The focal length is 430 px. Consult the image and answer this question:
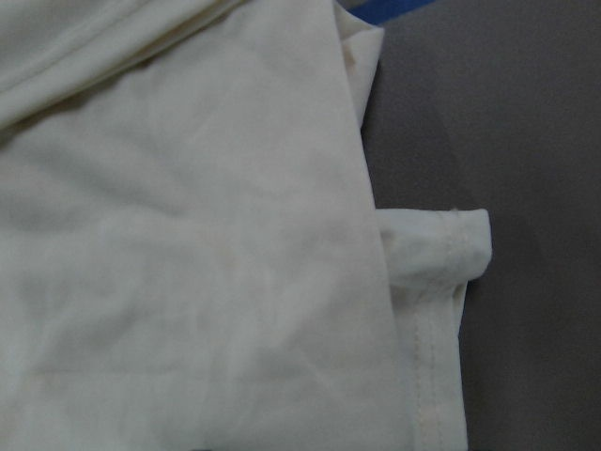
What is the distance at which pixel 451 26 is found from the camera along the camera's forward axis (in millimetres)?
166

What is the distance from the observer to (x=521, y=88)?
0.16 m

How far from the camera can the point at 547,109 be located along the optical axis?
16.3cm

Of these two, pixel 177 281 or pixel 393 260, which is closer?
pixel 393 260

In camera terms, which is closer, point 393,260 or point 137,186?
point 393,260

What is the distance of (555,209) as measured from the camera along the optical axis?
16.3cm

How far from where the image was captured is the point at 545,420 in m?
0.16

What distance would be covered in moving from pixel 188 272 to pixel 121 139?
0.06 meters

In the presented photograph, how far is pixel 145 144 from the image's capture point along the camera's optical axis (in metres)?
0.17

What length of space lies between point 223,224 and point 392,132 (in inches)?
2.94

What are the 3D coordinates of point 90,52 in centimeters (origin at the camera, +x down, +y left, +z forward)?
(-7.1, 8.7, 17.9)

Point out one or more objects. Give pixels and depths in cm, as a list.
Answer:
- cloth (189, 236): 16.9 cm
- cuff (451, 255): 14.7 cm

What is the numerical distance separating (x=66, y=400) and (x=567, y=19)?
0.24 m

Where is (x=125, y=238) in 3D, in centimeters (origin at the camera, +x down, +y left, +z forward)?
(0.6, 7.0, 17.3)

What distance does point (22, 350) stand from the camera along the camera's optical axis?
176 millimetres

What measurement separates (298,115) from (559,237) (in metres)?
0.11

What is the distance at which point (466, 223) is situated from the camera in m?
0.15
